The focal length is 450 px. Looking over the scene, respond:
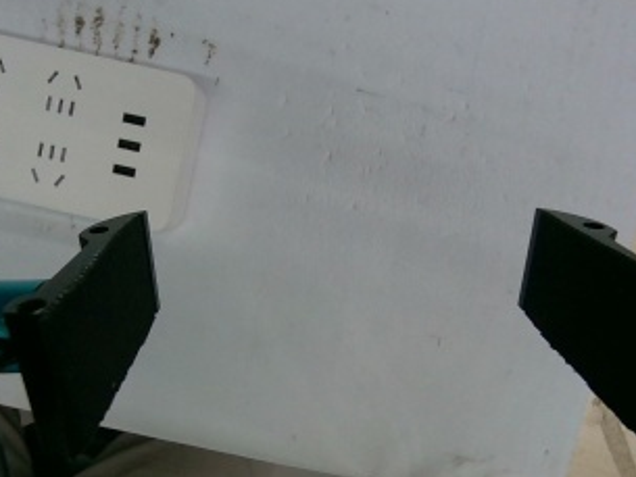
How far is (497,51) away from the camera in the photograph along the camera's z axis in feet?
0.893

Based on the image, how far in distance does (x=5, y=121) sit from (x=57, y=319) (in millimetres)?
225

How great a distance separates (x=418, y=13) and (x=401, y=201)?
111 mm

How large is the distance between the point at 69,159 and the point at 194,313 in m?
0.113

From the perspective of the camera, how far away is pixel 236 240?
27.3 cm

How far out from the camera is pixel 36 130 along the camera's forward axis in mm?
234

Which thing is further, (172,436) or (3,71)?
(172,436)

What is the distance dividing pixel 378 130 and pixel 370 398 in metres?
0.165

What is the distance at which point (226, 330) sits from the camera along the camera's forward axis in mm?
276

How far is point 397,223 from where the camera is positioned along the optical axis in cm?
27.7

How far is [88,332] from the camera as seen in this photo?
0.073 meters

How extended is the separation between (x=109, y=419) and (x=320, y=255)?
16.8cm

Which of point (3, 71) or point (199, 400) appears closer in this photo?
point (3, 71)

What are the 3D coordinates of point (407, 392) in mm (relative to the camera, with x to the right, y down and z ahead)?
(55, 96, 285)

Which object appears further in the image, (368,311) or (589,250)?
(368,311)

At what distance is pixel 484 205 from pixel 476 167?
0.023m

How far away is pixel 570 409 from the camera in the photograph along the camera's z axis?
290 millimetres

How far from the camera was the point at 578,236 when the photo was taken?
9.0cm

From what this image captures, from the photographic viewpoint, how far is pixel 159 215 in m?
0.241

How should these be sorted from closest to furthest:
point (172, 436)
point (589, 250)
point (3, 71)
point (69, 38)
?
point (589, 250) < point (3, 71) < point (69, 38) < point (172, 436)

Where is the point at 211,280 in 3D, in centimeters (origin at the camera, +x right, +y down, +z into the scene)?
(-6.5, 2.5, 27.4)

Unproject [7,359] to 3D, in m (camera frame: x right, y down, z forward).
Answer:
(-0.048, 0.019, 0.067)

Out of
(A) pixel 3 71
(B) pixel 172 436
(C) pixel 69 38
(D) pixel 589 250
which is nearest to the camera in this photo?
(D) pixel 589 250
